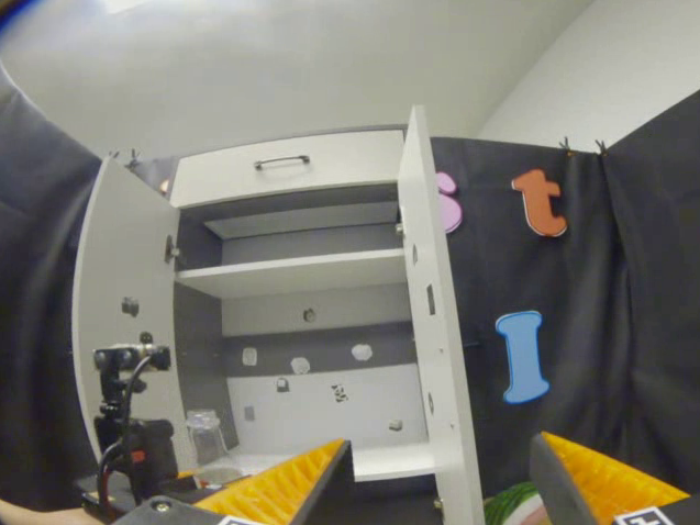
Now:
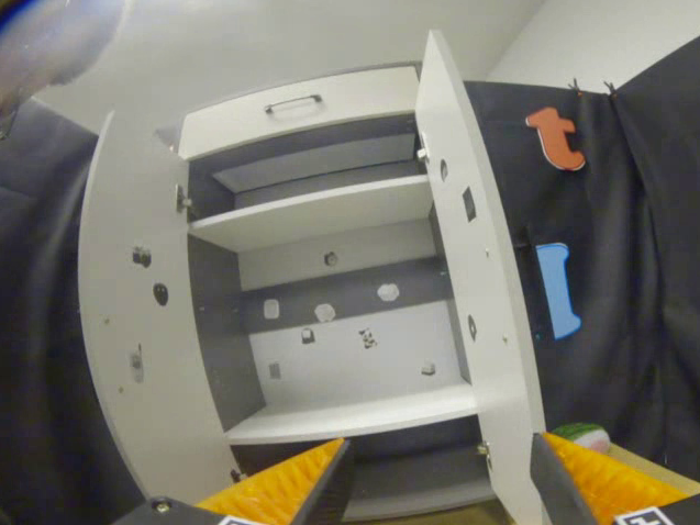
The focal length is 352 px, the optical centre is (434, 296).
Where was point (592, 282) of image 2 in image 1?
[564, 348]
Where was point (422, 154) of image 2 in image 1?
[399, 228]
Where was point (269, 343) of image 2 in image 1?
[246, 387]
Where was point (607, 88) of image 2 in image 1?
[597, 147]
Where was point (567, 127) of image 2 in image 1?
[552, 191]
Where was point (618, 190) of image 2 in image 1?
[597, 256]
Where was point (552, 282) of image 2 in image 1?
[521, 348]
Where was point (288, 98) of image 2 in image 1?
[278, 156]
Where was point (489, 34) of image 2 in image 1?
[490, 85]
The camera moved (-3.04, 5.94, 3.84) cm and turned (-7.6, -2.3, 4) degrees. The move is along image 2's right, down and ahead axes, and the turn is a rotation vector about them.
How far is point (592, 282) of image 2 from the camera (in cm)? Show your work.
Same point in image 1: (564, 348)
Lens distortion: too large to triangulate
Depth ≈ 100.4 cm
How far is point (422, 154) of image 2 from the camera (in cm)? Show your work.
Same point in image 1: (399, 228)
Lens distortion: too large to triangulate
Depth ≈ 56.3 cm
